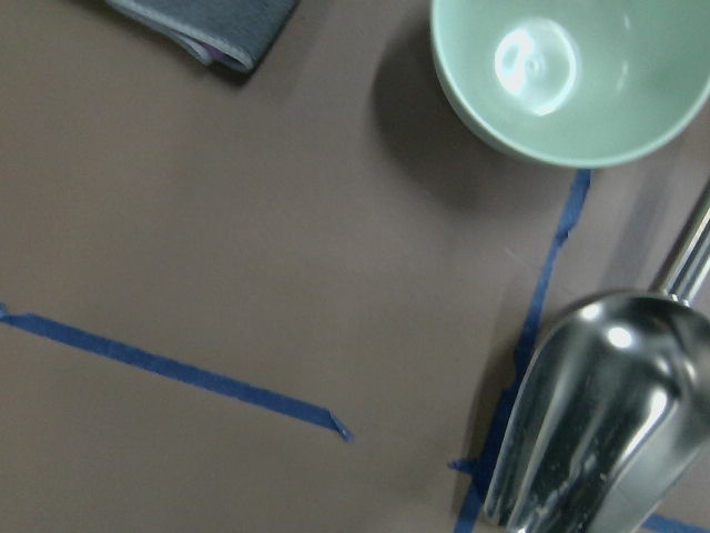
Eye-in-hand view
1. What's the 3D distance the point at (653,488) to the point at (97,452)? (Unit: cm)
about 28.2 centimetres
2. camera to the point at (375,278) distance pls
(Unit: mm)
about 275 millimetres
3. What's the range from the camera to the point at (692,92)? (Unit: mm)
about 239 millimetres
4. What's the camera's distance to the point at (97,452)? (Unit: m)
about 0.261 metres
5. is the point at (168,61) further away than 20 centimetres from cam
yes
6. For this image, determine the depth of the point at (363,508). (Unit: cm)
about 26.9 centimetres
